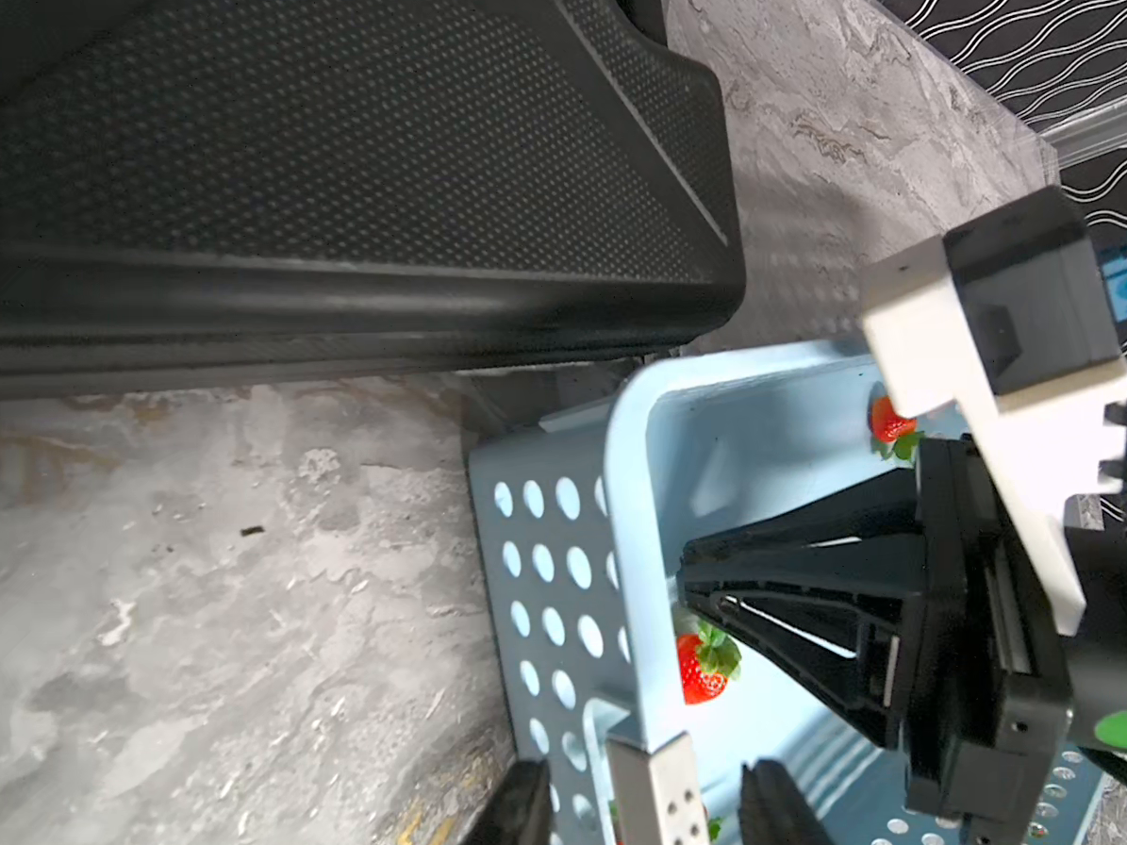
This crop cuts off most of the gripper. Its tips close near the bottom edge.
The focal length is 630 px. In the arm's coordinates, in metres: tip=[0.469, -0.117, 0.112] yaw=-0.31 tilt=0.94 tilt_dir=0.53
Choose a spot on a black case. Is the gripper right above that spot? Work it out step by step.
Black case: at (147, 148)
Going straight down, the gripper lands at: (402, 708)
Gap right in the image: about -0.068 m
Gap up in the image: about 0.086 m
Image right, in the arm's axes = (cos(yaw), sin(yaw)) = (cos(-0.31), sin(-0.31)) = (0.952, -0.305)
Image up, in the arm's axes = (-sin(yaw), cos(yaw)) = (0.305, 0.952)
Move = gap right * image right + gap up * image up = -0.068 * (0.952, -0.305) + 0.086 * (0.305, 0.952) = (-0.039, 0.103) m
Target = tip + move = (0.469, -0.117) + (-0.039, 0.103) = (0.430, -0.014) m
Length of the move = sqrt((-0.039)^2 + 0.103^2) = 0.110 m
Lined up (within 0.02 m)? 0.110 >= 0.02, so no
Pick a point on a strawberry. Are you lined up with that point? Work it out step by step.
Strawberry: at (706, 651)
Going straight down, the gripper lands at: (402, 708)
Gap right in the image: about 0.106 m
Gap up in the image: about 0.006 m
Image right, in the arm's axes = (cos(yaw), sin(yaw)) = (cos(-0.31), sin(-0.31)) = (0.952, -0.305)
Image up, in the arm's axes = (-sin(yaw), cos(yaw)) = (0.305, 0.952)
Move = gap right * image right + gap up * image up = 0.106 * (0.952, -0.305) + 0.006 * (0.305, 0.952) = (0.103, -0.027) m
Target = tip + move = (0.469, -0.117) + (0.103, -0.027) = (0.572, -0.144) m
Length of the move = sqrt(0.103^2 + (-0.027)^2) = 0.106 m
Lined up (within 0.02 m)? 0.106 >= 0.02, so no
